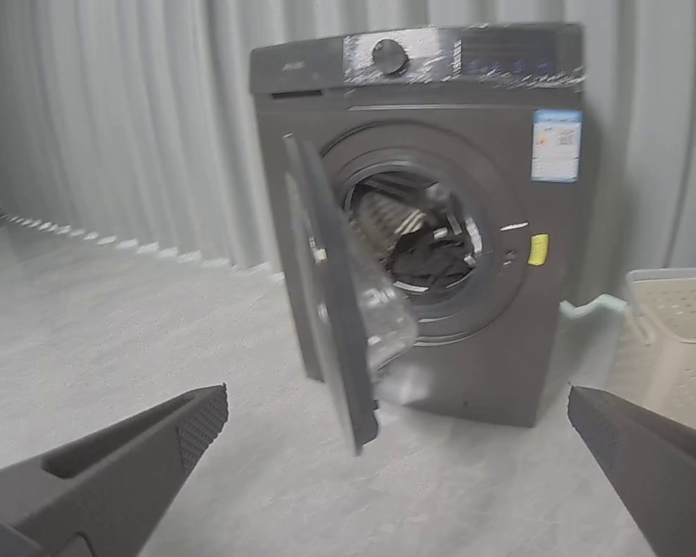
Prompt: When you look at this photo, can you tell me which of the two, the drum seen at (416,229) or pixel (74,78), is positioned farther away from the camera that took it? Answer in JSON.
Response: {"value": "pixel (74,78)"}

